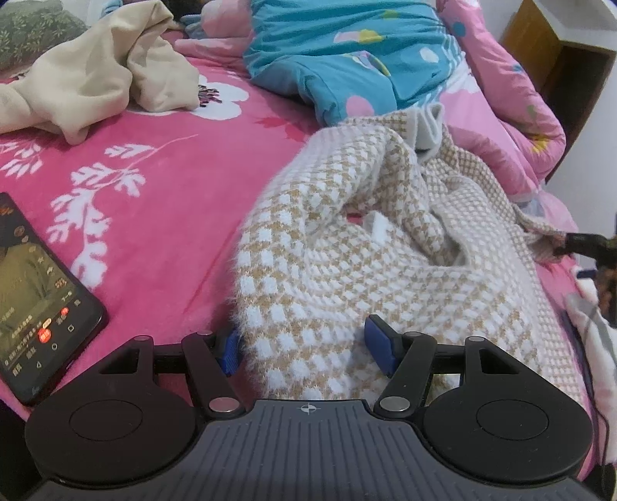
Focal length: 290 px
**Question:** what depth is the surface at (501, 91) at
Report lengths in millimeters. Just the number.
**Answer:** 622

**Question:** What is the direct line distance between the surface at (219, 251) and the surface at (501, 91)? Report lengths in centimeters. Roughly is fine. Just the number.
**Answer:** 92

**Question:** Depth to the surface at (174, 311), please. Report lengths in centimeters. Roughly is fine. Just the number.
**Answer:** 14

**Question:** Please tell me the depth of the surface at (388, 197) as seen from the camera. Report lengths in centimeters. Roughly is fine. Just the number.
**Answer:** 25

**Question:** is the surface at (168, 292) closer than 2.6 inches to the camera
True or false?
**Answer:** False.

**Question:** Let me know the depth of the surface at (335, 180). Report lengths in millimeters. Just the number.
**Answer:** 188

